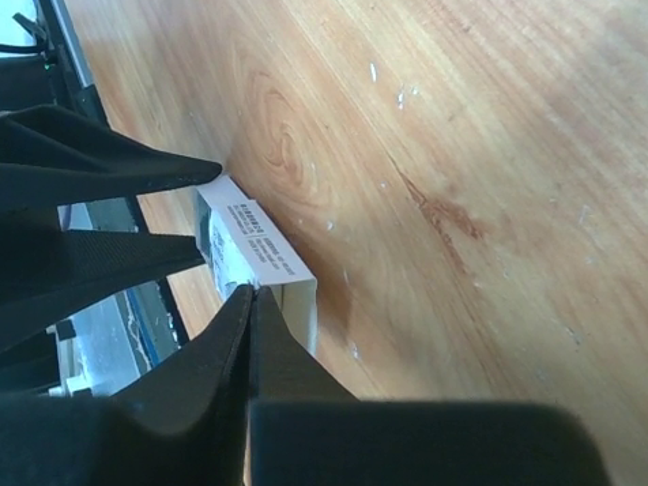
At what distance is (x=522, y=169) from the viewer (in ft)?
0.332

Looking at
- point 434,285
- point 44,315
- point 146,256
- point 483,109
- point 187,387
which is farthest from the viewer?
point 146,256

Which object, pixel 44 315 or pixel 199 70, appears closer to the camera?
pixel 44 315

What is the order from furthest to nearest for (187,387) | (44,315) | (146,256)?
1. (146,256)
2. (44,315)
3. (187,387)

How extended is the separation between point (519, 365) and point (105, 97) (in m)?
0.336

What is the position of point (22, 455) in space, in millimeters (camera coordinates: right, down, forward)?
(-16, 12, 31)

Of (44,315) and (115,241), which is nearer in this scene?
(44,315)

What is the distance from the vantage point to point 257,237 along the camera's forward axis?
0.175 meters

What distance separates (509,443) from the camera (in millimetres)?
33

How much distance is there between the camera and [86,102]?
420 millimetres

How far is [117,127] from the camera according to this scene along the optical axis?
355 mm

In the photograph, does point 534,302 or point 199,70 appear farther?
point 199,70

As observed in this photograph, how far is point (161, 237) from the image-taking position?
0.228 m

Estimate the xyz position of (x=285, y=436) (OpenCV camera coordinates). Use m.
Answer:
(-0.002, 0.011, 0.033)

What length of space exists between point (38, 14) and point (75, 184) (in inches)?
15.87

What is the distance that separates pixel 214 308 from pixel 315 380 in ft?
0.589

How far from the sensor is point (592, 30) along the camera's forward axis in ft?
0.280

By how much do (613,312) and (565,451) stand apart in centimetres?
6.7

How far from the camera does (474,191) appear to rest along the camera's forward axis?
112 millimetres

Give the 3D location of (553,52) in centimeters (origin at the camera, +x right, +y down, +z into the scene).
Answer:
(3.5, -2.9, 9.2)

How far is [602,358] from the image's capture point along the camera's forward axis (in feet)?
0.316

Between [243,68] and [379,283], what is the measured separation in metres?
0.087

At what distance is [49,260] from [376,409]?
206 mm
